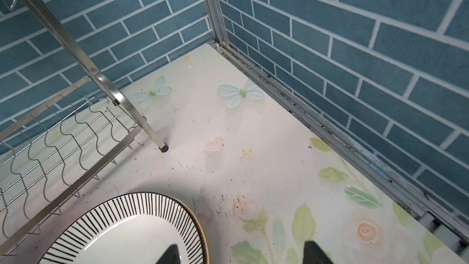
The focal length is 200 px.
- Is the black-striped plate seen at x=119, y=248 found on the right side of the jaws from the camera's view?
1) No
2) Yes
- 1
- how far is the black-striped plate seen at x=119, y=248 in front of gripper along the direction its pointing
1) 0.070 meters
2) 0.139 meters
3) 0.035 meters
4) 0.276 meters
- 2
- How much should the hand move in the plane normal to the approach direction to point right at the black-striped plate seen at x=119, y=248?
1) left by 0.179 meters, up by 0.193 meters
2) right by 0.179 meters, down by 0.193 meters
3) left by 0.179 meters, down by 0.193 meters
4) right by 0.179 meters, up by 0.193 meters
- 3
